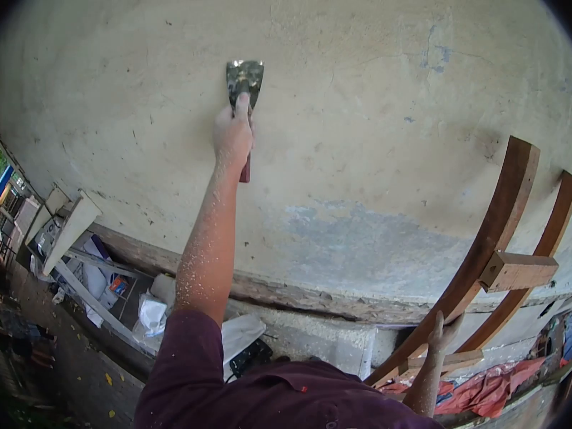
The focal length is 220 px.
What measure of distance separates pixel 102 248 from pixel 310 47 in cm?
260.1

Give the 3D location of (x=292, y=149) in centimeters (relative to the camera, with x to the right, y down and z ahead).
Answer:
(1.2, -12.2, 40.5)

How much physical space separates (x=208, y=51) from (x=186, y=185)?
1.319 ft

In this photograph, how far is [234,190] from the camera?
0.308 meters

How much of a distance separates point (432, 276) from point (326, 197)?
0.637 metres

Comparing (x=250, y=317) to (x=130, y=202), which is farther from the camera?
(x=250, y=317)

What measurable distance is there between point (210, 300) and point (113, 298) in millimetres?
2691

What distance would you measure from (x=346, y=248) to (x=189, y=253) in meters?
0.516

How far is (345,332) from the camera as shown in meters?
1.251

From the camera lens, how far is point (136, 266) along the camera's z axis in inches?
85.74

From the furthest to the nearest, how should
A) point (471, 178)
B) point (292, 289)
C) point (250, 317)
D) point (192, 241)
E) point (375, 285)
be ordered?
point (250, 317)
point (292, 289)
point (375, 285)
point (471, 178)
point (192, 241)

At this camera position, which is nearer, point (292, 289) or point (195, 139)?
point (195, 139)

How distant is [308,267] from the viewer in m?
0.880

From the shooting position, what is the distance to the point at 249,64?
0.270m

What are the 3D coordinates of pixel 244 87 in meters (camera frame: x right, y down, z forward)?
(-0.062, -0.195, 0.292)

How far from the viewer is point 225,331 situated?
4.105 feet

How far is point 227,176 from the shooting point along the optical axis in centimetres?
29.4

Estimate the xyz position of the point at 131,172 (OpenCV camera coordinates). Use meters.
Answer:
(-0.507, -0.140, 0.584)

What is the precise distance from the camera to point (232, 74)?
0.284m

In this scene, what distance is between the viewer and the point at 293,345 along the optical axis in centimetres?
125.0

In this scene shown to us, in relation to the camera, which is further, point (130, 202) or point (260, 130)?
point (130, 202)

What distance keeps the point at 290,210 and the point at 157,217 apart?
2.001 feet

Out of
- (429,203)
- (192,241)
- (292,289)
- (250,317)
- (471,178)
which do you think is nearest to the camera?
(192,241)
